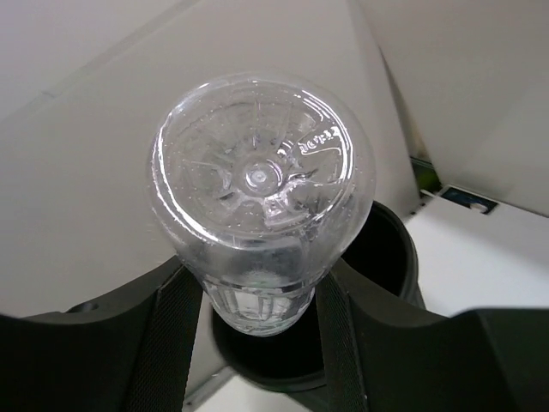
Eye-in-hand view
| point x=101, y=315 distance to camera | 7.0 cm |
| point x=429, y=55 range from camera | 49.3 cm |
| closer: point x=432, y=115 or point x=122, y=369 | point x=122, y=369 |
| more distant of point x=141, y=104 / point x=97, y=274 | point x=97, y=274 |
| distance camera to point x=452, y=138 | 58.9 cm |
